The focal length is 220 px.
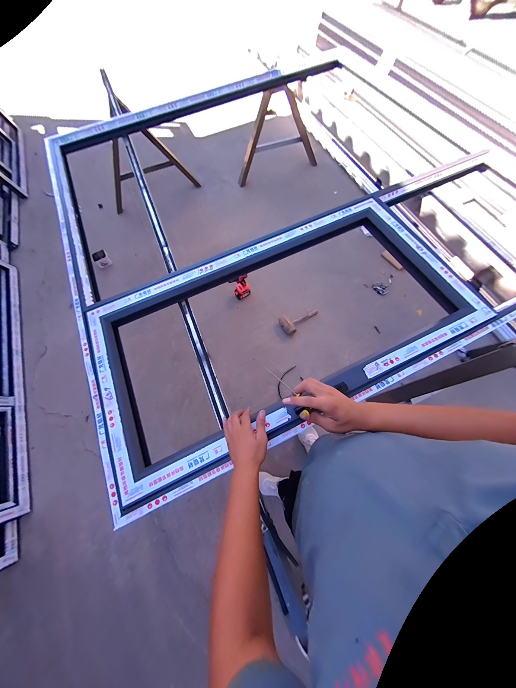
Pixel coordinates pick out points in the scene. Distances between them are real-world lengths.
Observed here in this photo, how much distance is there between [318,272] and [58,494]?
2.499 meters

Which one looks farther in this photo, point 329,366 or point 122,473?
point 329,366

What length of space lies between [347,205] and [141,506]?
1328 mm

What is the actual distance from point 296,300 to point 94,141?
5.981 feet

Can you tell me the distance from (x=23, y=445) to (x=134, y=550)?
104.7cm

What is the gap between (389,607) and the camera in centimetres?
15.7

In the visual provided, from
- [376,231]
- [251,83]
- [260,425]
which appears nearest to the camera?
[260,425]

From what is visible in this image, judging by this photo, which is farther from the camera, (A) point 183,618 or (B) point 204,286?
(A) point 183,618

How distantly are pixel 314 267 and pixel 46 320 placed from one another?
234.0cm

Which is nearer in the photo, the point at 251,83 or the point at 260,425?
the point at 260,425

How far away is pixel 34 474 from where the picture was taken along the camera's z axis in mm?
1450

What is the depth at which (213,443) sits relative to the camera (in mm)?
629

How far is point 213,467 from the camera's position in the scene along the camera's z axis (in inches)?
24.21

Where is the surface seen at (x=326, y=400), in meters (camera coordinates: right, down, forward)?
(0.134, 0.111, 0.433)

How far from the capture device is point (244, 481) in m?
0.444

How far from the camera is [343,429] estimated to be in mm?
430

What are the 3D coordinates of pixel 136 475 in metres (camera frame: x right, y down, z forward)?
(-0.334, 0.362, 0.607)

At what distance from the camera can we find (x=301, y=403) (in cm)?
43.3

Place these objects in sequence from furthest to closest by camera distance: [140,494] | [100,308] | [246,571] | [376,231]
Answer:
[376,231], [100,308], [140,494], [246,571]

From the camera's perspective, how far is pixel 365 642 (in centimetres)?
15.1

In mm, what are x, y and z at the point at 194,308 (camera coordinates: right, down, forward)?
(-471, -265, 1654)

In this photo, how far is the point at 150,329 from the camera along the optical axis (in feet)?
5.347

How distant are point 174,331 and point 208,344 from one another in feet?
0.993
